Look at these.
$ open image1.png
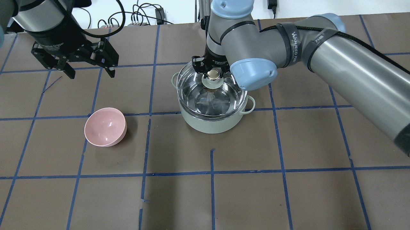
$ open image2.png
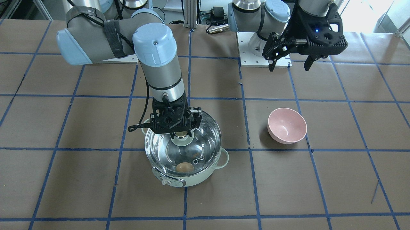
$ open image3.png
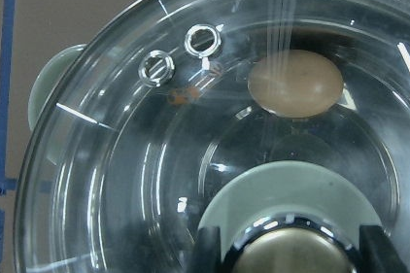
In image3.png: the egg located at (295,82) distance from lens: 280 mm
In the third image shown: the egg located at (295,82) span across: 60 mm
